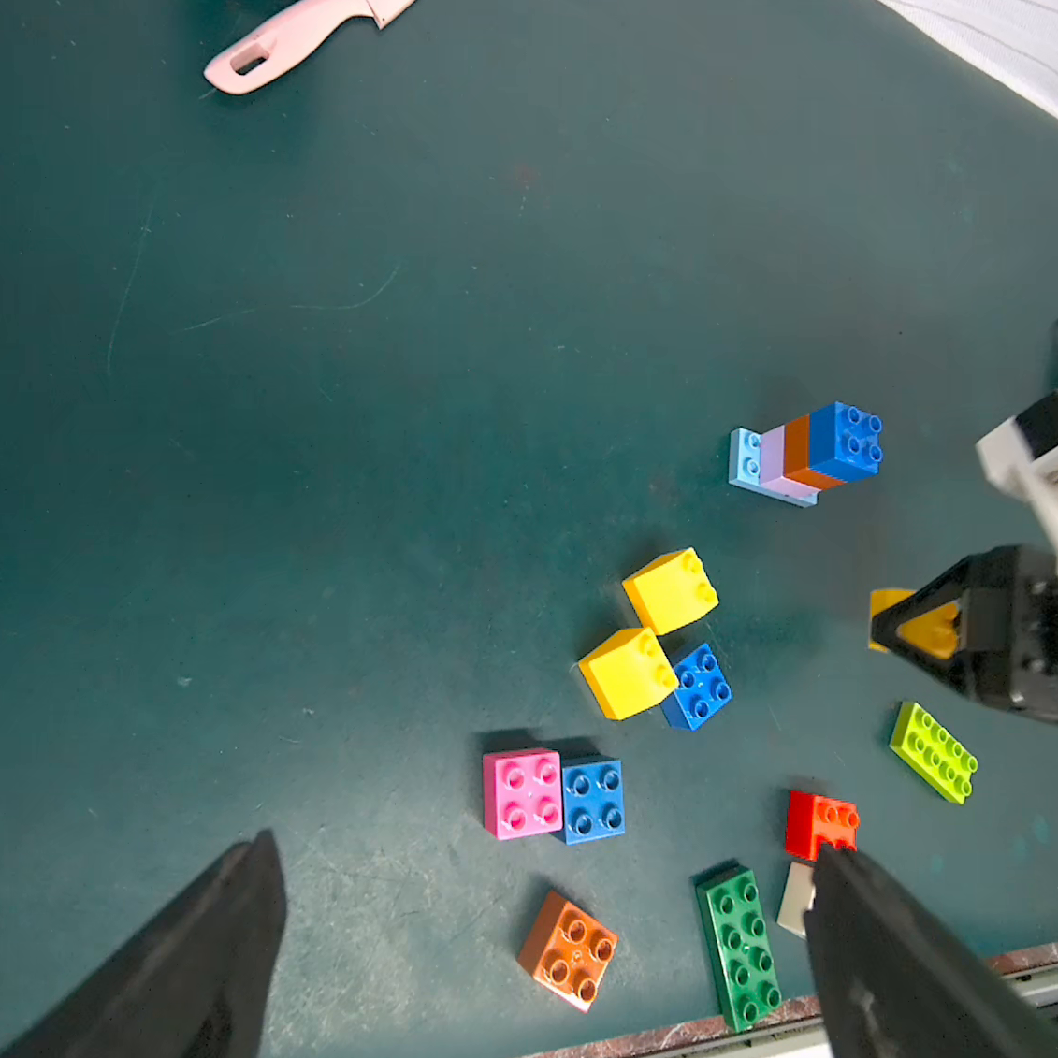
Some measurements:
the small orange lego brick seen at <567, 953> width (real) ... 1.5 inches
